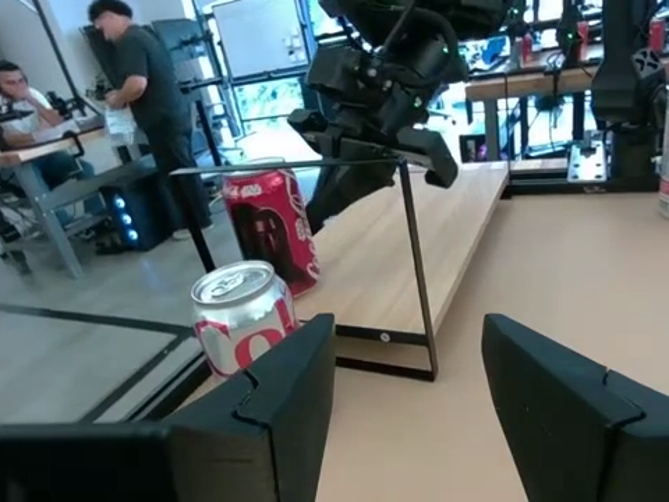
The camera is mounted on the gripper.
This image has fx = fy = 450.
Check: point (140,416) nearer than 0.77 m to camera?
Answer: yes
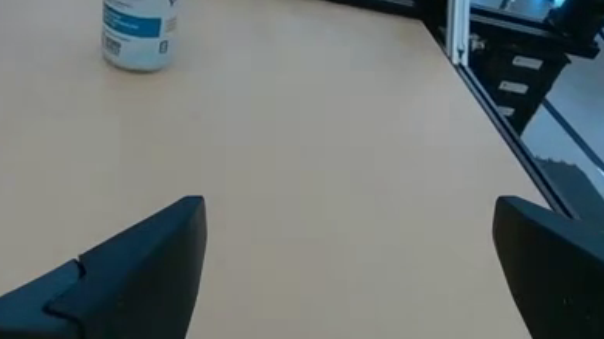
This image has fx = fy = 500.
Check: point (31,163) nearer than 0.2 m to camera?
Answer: no
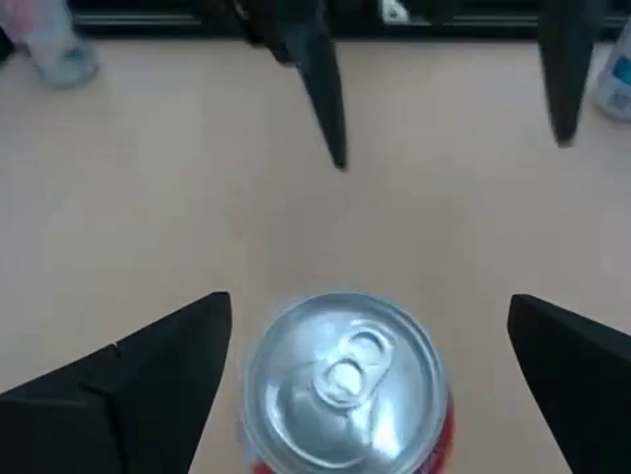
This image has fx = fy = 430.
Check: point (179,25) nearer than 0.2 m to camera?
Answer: no
